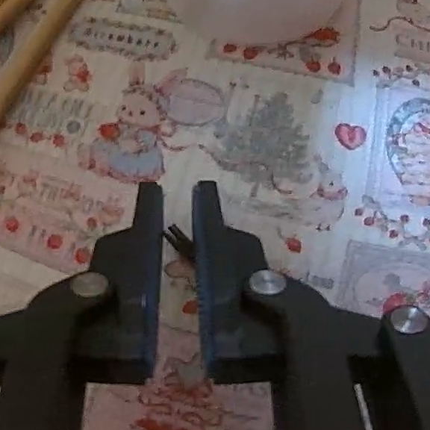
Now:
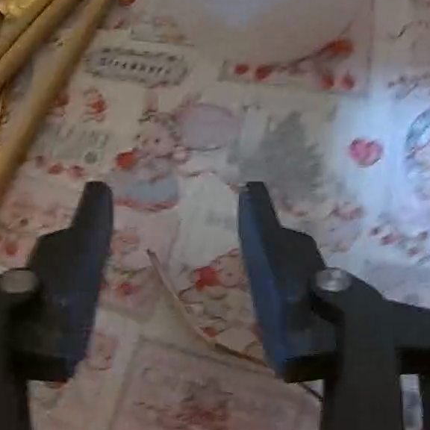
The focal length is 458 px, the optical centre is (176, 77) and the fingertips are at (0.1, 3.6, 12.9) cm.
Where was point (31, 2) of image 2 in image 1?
out of view
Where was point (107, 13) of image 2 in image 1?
out of view
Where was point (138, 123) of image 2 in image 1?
[123, 95]
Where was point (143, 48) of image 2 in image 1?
[131, 21]
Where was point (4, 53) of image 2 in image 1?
out of view
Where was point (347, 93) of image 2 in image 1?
[333, 78]
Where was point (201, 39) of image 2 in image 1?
[191, 16]
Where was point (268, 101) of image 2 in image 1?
[256, 81]
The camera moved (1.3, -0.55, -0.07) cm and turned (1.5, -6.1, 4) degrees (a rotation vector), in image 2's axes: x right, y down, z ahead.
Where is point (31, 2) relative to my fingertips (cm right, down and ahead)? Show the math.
Match in image 1: out of view, so can't triangulate
Depth by eye ≈ 20.6 cm
Right of the camera ≈ -6.8 cm
Down from the camera ≈ -3.5 cm
From the fingertips = (right, down, depth) − fingertips = (-6.8, -3.5, 20.6) − (0.1, 3.6, 12.9) = (-6.9, -7.1, 7.7) cm
Between the fingers? no
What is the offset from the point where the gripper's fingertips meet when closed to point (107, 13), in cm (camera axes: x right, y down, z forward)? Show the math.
Match in image 1: out of view, so can't triangulate
Depth by eye ≈ 19.9 cm
Right of the camera = (x − centre x) × depth ÷ focal length = (107 − 176) × 19.9 ÷ 458 = -3.0 cm
Down from the camera = (y − centre y) × depth ÷ focal length = (13 − 77) × 19.9 ÷ 458 = -2.8 cm
From the fingertips = (right, down, depth) − fingertips = (-3.0, -2.8, 19.9) − (0.1, 3.6, 12.9) = (-3.1, -6.4, 7.0) cm
Between the fingers? no
